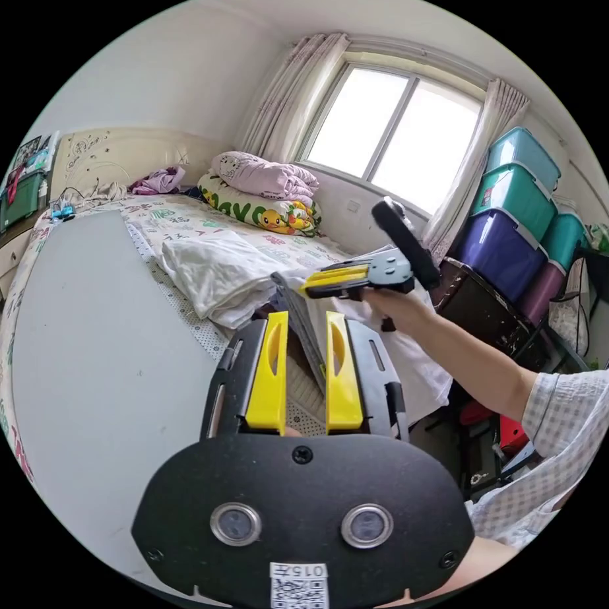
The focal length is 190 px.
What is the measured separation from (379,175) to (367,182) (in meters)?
0.175

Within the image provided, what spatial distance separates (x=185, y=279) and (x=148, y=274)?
0.152m

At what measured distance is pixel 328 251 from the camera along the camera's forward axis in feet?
4.696

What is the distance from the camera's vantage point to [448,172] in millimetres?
1154

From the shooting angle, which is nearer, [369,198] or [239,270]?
[239,270]

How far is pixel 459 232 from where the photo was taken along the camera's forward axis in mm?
1005

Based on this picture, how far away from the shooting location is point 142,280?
40.7 cm

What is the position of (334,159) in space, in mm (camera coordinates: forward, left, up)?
(1683, -334, 1626)

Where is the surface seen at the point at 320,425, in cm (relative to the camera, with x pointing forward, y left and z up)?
(30.4, -2.9, -22.9)

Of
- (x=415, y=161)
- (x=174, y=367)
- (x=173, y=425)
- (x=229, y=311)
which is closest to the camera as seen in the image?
(x=173, y=425)

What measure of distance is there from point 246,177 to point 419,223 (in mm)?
1461

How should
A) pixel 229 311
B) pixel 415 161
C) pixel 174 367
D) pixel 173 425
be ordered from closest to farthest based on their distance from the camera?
pixel 173 425
pixel 174 367
pixel 229 311
pixel 415 161

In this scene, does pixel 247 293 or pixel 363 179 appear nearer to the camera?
pixel 247 293

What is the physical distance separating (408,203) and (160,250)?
1.868 m

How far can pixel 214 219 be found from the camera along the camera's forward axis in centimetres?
109.4

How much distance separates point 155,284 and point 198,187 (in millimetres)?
1602

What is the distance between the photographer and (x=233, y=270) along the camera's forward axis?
0.453 metres

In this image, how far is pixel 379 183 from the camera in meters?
1.570

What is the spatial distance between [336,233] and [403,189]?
0.839m

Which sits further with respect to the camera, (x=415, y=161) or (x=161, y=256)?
(x=415, y=161)

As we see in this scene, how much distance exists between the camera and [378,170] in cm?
151.8

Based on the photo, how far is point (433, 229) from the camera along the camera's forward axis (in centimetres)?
114.6

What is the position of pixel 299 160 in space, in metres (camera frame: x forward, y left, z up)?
(1.782, 0.066, 1.691)
